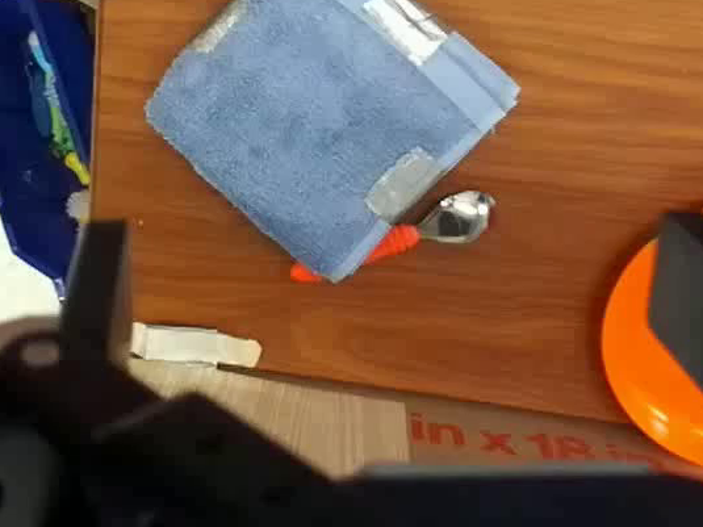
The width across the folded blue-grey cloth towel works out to 0.162 m.
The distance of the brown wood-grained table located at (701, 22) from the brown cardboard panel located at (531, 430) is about 0.270 m.
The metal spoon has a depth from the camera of 0.596 m.
